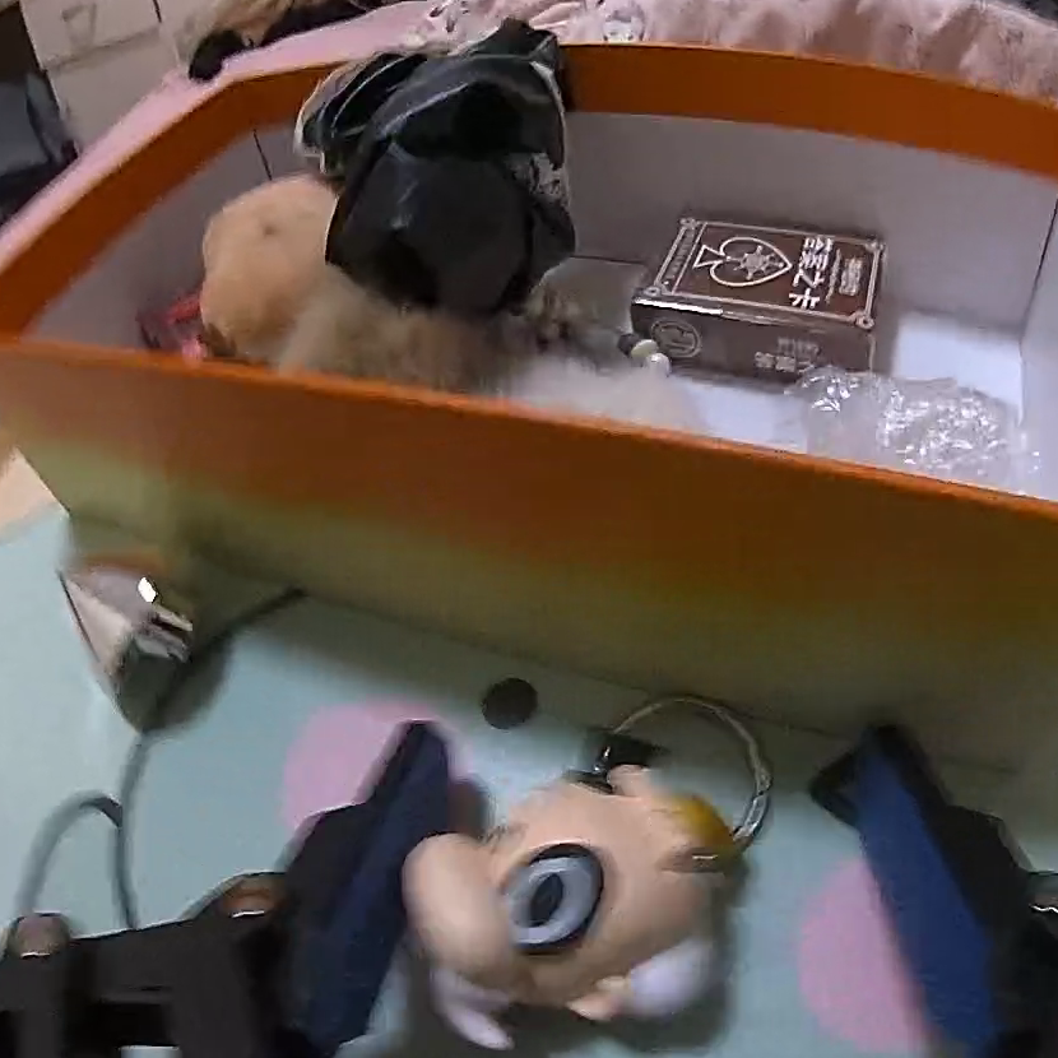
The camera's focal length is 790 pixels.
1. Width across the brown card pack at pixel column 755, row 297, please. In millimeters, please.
53
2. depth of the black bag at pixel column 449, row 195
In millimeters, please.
121
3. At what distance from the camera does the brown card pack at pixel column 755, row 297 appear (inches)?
6.5
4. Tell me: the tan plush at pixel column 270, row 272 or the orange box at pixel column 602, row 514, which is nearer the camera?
orange box
